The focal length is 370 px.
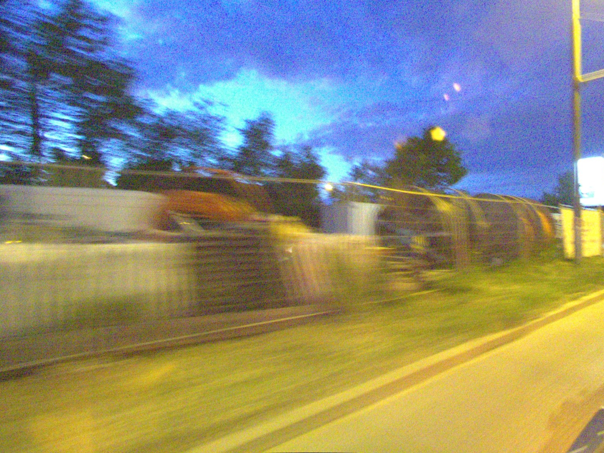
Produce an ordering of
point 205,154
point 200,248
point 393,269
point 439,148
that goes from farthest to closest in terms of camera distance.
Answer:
point 439,148, point 205,154, point 393,269, point 200,248

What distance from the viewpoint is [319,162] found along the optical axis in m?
22.1

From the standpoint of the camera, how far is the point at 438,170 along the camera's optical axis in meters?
29.5

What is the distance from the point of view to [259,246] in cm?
521

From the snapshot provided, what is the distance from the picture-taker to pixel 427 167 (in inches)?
1036

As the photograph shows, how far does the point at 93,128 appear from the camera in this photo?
577 inches

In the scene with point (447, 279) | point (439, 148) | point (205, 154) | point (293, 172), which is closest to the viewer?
point (447, 279)

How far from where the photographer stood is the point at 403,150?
2708cm

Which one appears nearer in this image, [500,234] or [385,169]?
[500,234]

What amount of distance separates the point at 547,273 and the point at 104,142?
1702cm

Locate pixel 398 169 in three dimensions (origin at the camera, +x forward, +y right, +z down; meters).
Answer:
(25.93, 6.77, -3.85)

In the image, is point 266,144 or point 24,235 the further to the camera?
point 266,144

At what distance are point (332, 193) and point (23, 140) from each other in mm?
17565

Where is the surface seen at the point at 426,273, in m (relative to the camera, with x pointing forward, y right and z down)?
(7.56, 2.54, 0.91)

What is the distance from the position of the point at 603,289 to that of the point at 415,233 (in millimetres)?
4007

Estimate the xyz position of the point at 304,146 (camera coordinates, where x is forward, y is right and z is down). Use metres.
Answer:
(21.90, 0.16, -4.53)

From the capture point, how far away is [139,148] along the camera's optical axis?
15488mm

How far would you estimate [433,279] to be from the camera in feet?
24.4

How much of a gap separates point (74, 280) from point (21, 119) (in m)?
11.9

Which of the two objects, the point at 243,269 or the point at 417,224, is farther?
the point at 417,224

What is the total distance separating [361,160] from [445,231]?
2116 centimetres

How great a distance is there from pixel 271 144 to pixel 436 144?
13176mm

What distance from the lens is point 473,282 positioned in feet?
24.0
